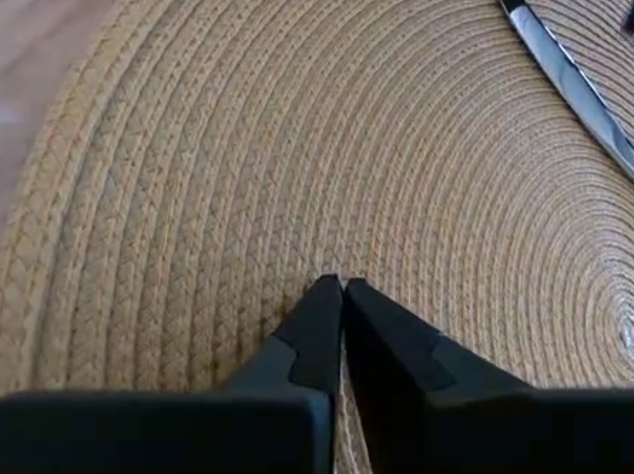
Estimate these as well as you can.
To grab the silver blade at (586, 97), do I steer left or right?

Right.

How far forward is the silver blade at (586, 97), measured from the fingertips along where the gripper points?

0.079 meters.

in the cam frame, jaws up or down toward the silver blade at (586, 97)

Up.

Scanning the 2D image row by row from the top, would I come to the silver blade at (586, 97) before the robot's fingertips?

Yes.

